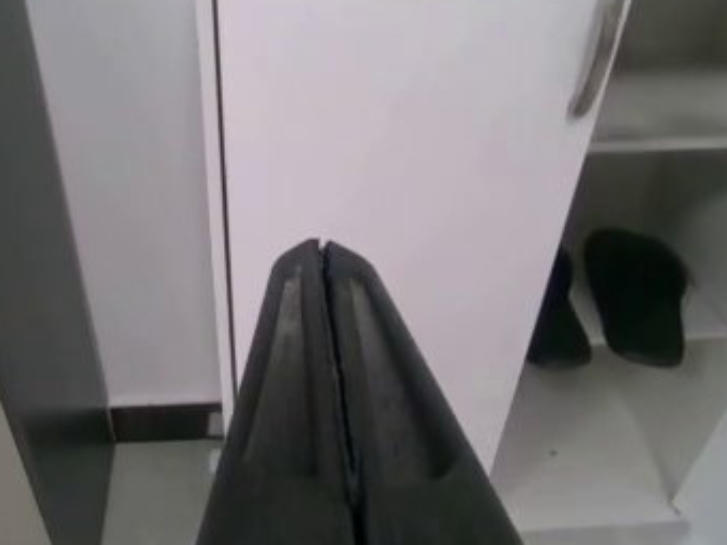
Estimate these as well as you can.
- the spot at pixel column 257, row 195 compared to the spot at pixel column 593, row 464, nearer: the spot at pixel column 257, row 195
- lens-to-spot at pixel column 576, row 105 distance: 45.6cm
- the spot at pixel column 659, row 526 observed depth: 79.9cm
- nearest pick (the spot at pixel column 28, row 78, the spot at pixel column 253, row 259): the spot at pixel column 253, row 259
- the spot at pixel column 668, row 56 depth (from camera): 71.9cm
- point-to-point distance the spot at pixel column 659, row 526–the spot at pixel column 253, row 259: 57.6cm
